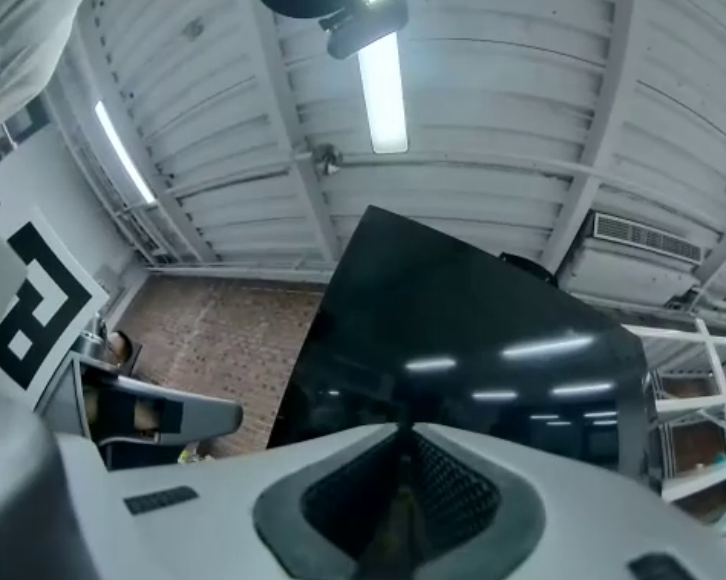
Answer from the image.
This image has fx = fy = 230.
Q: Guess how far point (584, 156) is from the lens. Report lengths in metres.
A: 0.996 metres
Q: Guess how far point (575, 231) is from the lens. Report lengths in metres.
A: 1.224 metres
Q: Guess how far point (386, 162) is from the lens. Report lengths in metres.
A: 1.618 metres
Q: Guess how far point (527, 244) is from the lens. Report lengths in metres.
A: 1.651 metres
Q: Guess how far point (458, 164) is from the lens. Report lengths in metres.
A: 1.449 metres
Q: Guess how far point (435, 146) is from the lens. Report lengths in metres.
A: 1.413 metres
